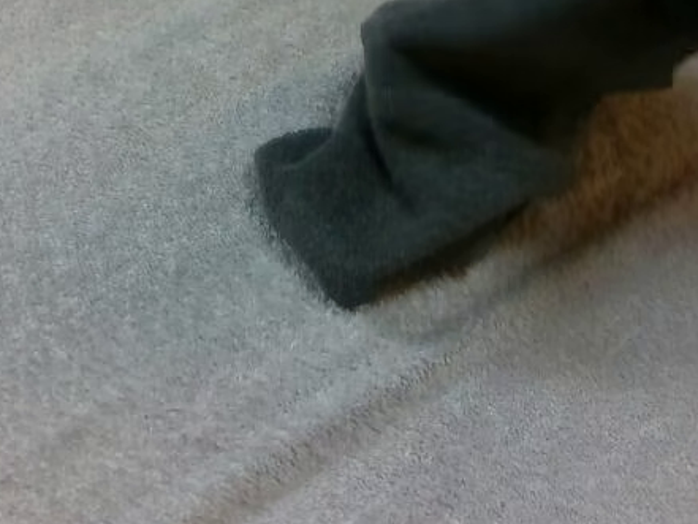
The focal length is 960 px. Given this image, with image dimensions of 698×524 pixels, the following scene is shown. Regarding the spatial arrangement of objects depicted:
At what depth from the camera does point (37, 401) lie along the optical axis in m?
0.382

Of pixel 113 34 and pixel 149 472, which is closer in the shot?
pixel 149 472

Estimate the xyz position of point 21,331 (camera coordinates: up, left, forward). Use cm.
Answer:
(-2.8, 13.0, 39.7)

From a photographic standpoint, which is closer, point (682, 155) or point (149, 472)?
point (149, 472)

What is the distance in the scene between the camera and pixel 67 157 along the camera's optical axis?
44.4 centimetres

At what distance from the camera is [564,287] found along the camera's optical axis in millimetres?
432

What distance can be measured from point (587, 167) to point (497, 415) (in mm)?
146

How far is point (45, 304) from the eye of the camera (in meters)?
0.405

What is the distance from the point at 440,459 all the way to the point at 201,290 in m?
0.123

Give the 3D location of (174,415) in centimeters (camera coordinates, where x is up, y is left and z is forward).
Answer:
(-6.0, 6.7, 38.4)

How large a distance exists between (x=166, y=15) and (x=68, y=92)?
6.8 centimetres

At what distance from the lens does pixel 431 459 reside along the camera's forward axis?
0.382 m

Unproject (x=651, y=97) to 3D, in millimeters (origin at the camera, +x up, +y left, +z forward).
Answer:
(87, -159, 500)

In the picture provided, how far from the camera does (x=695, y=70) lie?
51.5 centimetres

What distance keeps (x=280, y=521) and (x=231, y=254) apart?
120 mm

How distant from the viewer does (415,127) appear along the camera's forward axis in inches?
16.46

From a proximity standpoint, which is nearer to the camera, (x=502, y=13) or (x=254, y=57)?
(x=502, y=13)

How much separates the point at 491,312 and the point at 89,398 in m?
0.170

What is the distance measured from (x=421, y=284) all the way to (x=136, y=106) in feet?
0.526

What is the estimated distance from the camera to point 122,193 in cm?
43.7

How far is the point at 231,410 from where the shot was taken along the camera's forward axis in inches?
15.24
